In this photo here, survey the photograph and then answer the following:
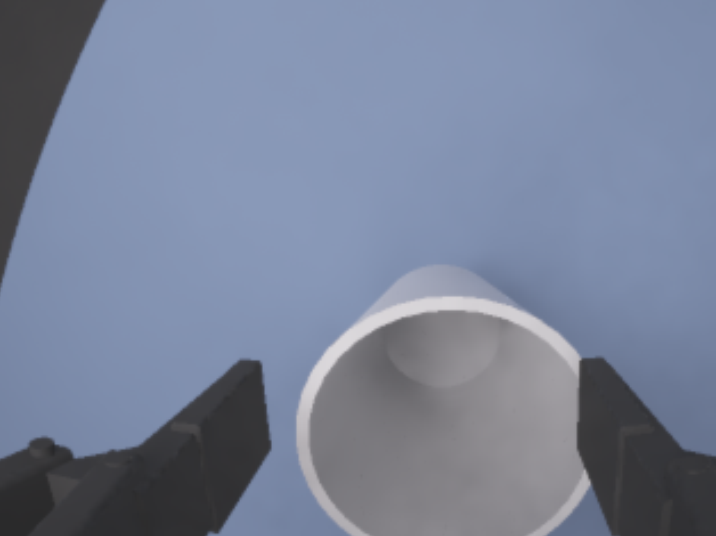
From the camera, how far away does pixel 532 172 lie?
0.22 m

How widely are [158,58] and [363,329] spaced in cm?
15.6

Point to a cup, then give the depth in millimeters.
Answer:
(443, 423), 209 millimeters

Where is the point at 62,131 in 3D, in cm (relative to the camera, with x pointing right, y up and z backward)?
(-12.7, 5.3, -23.8)

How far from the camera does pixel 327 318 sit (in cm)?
23.8

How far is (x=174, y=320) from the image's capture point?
0.25m

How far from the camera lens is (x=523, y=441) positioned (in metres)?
0.17

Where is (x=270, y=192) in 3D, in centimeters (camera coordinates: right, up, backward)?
(-3.4, 2.8, -23.2)

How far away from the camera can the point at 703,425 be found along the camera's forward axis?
0.756 ft

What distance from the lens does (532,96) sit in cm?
21.4

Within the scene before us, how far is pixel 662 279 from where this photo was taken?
221mm

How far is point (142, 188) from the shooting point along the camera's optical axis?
0.781ft
